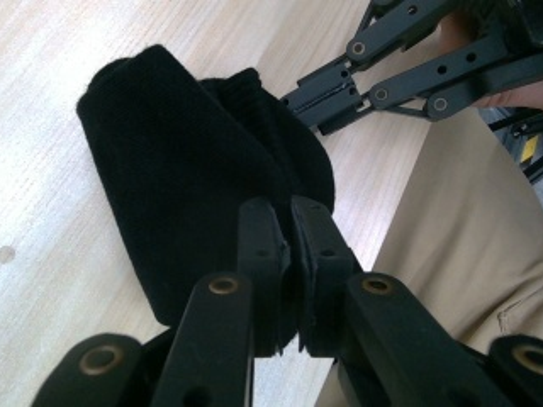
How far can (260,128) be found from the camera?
0.138 metres

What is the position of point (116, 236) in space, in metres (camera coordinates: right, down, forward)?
(-0.063, 0.013, 0.145)

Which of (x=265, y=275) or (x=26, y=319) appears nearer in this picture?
(x=265, y=275)

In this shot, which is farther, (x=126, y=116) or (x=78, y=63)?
(x=78, y=63)

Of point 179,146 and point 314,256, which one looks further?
point 179,146

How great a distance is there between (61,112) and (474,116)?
311 mm

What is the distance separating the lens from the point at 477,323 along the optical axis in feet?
1.047

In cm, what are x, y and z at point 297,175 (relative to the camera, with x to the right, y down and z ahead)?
(1.0, -1.1, 14.8)

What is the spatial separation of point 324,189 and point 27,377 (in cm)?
13.5

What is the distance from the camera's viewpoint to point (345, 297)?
73 millimetres

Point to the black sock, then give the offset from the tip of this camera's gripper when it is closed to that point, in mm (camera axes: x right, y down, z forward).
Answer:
(182, 189), offset (-33, -11, 13)

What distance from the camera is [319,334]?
0.080 m

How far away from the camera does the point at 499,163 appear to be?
1.082ft

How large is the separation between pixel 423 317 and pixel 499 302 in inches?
12.47

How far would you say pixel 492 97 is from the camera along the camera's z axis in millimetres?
165

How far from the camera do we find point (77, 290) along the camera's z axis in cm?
13.7

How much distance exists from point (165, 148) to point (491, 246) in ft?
0.999

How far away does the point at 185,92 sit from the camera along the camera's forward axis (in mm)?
112
